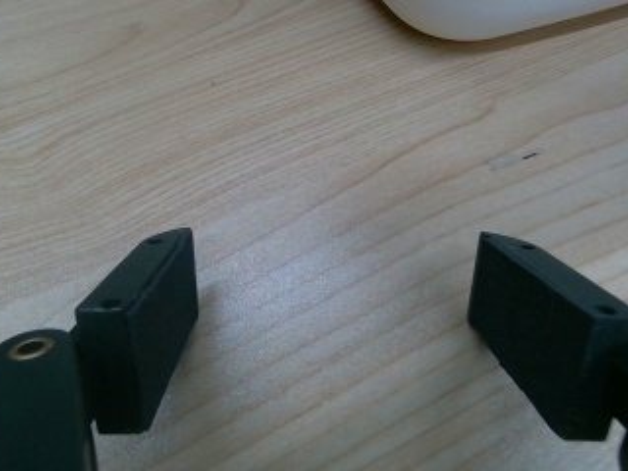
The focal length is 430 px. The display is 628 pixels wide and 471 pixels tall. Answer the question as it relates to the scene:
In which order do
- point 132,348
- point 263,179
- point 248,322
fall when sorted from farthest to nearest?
point 263,179
point 248,322
point 132,348

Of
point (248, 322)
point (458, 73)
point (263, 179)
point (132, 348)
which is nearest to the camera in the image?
point (132, 348)

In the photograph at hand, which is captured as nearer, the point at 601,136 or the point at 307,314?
the point at 307,314

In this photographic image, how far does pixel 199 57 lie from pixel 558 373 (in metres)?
0.14

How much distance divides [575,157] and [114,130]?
14.4 cm

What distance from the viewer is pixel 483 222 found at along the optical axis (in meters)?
0.12

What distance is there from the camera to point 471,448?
0.09 metres

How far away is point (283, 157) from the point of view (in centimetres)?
13.0

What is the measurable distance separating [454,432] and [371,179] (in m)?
0.07

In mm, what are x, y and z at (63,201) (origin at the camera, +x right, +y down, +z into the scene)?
(-72, -10, 118)

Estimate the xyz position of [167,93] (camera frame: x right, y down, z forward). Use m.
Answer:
(-0.049, -0.048, 0.140)

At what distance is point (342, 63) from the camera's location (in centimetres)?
15.1

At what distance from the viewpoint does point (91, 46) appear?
0.15 metres

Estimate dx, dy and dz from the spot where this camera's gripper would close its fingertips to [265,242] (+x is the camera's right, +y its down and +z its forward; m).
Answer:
(-0.017, -0.006, 0.001)

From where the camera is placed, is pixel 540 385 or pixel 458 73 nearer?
pixel 540 385

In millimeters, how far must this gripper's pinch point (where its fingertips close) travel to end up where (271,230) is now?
18

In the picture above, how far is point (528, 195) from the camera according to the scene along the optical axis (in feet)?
0.42

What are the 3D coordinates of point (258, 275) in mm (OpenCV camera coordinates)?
(-15, 10, 110)

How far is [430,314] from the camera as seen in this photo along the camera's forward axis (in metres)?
0.11

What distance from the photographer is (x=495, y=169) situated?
13.1cm

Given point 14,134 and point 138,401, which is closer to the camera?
point 138,401

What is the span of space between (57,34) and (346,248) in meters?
0.14

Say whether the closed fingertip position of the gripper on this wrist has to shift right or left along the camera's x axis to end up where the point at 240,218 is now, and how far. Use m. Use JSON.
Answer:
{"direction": "left", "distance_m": 0.024}

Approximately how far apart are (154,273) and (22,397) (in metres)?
0.03

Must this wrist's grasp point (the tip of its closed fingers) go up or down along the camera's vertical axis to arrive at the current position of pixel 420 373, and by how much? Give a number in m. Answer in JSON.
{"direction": "down", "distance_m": 0.025}

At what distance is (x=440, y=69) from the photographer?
152 mm
